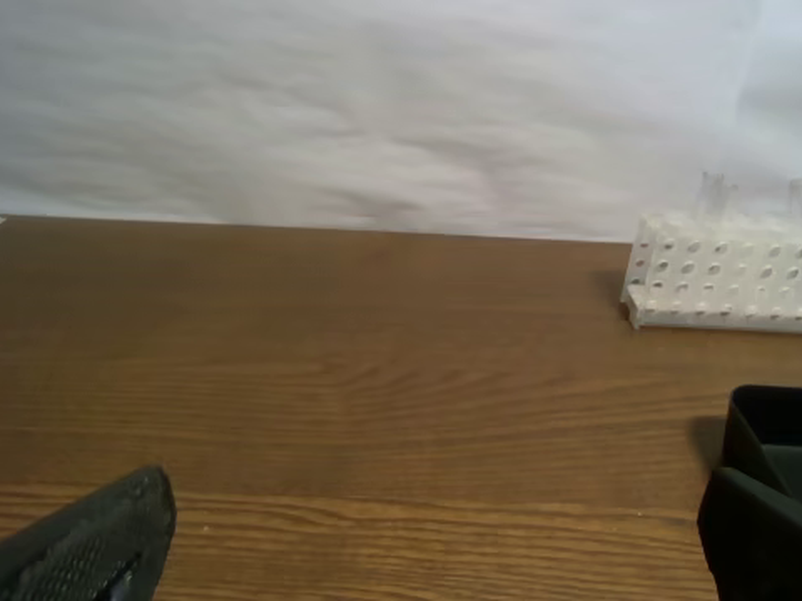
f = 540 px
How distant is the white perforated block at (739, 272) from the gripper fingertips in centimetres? 43.4 centimetres
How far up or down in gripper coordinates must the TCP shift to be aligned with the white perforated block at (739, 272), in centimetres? down 10.3 centimetres
